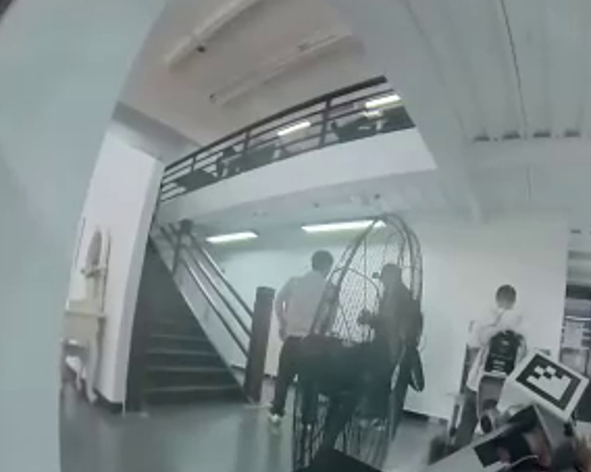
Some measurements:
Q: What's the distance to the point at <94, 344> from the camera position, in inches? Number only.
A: 94.7
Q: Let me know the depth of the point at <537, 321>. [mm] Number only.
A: 2557
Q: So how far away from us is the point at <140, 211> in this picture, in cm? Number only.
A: 254.1
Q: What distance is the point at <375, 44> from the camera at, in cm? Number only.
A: 167.2
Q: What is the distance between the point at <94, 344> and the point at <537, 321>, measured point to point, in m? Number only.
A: 4.244
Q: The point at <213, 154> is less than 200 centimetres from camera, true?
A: No.
